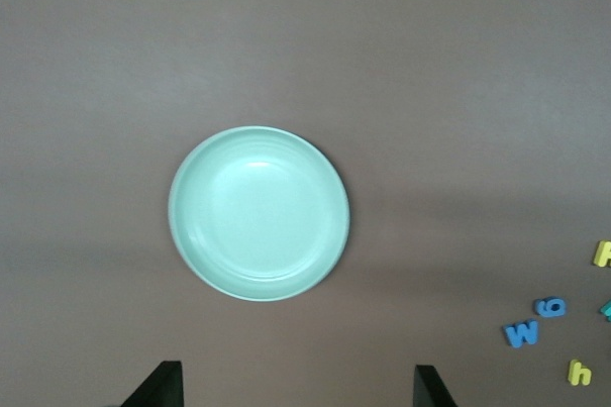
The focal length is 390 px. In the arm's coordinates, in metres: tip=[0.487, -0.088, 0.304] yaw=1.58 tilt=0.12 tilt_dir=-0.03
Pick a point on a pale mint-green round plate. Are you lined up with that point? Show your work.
Pale mint-green round plate: at (259, 215)
Going straight down, the gripper lands at: (316, 234)
Offset right in the image ≈ -0.067 m
Offset up in the image ≈ 0.025 m
Image right, in the arm's axes = (cos(yaw), sin(yaw)) = (cos(1.58), sin(1.58)) = (-0.009, 1.000)
Image up, in the arm's axes = (-sin(yaw), cos(yaw)) = (-1.000, -0.009)
Move = offset right * image right + offset up * image up = -0.067 * (-0.009, 1.000) + 0.025 * (-1.000, -0.009) = (-0.024, -0.067) m
New position = tip + move = (0.487, -0.088) + (-0.024, -0.067) = (0.463, -0.155) m
Length of the move = sqrt((-0.024)^2 + (-0.067)^2) = 0.071 m
Lined up (within 0.02 m)? 0.071 >= 0.02, so no
